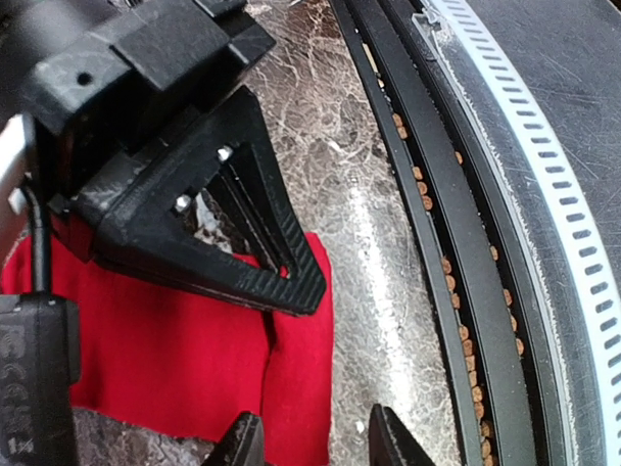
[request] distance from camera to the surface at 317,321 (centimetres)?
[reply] 12.7
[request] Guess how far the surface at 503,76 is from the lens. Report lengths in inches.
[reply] 8.2
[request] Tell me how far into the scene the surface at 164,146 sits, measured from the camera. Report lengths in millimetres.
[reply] 84
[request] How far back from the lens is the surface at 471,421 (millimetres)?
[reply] 129
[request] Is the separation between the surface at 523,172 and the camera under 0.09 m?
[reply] No
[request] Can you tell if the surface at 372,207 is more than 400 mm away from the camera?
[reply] No
